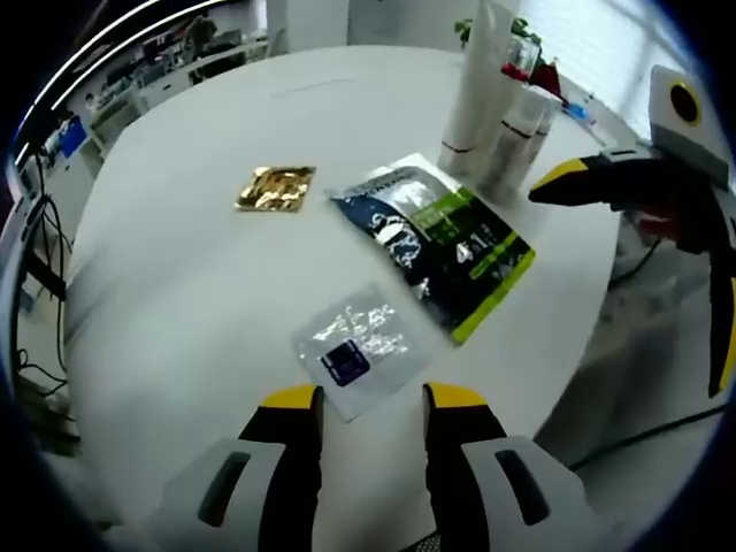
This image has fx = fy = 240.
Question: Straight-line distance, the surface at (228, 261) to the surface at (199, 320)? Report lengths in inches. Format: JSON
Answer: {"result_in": 2.0}

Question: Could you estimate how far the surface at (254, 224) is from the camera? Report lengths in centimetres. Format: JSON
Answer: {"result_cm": 18.5}

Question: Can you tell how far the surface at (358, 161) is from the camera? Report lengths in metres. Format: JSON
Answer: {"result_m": 0.232}

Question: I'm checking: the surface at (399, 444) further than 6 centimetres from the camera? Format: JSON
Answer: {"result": true}

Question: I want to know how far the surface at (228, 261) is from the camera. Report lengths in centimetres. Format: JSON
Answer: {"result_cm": 16.6}

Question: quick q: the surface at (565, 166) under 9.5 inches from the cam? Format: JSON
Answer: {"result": true}

